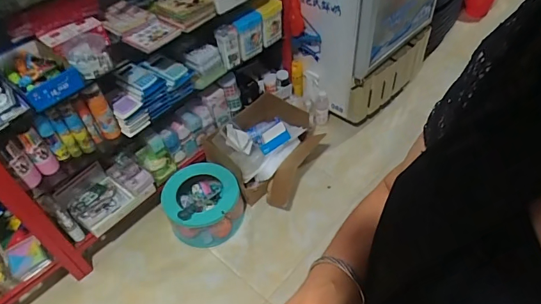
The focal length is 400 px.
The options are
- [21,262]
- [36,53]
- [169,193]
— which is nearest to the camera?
[36,53]

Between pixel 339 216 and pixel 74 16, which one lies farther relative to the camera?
pixel 339 216

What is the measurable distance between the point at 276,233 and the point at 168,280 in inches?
16.89

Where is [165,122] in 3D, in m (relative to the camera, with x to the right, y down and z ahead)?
(-0.401, -0.111, 1.507)

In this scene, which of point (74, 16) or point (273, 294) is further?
point (273, 294)

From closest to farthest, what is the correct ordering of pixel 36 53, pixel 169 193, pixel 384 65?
pixel 36 53 < pixel 169 193 < pixel 384 65

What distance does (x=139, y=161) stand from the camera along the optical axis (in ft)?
5.108

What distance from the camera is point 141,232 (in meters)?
1.532

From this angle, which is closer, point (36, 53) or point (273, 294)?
point (36, 53)

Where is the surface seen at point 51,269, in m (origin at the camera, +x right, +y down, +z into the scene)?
(-0.746, 0.400, 1.347)

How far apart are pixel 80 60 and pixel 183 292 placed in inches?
32.23

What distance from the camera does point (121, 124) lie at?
1.278 m

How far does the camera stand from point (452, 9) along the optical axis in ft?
7.477

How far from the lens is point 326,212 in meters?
1.568

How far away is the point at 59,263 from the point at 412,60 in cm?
177.8

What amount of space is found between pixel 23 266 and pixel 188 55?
879mm

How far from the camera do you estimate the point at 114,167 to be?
1436mm

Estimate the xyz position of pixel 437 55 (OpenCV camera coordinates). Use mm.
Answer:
(976, -561, 2308)

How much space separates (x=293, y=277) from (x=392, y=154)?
0.727 metres

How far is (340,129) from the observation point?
186.5 centimetres

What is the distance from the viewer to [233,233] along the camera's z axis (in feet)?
4.993

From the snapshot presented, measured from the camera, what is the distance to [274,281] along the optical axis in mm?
1395

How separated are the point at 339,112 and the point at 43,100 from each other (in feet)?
4.155
